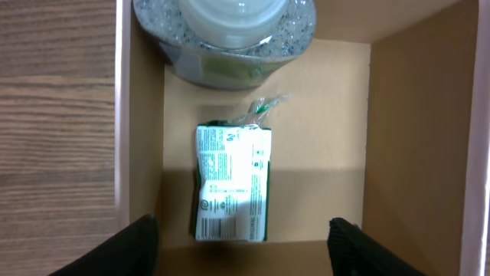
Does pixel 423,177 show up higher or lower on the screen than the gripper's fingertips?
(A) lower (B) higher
B
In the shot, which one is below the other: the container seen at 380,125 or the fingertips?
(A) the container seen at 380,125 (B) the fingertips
B
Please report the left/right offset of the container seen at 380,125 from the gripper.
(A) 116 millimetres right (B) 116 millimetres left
A
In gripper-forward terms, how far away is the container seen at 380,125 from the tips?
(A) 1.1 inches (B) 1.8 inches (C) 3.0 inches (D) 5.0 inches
D
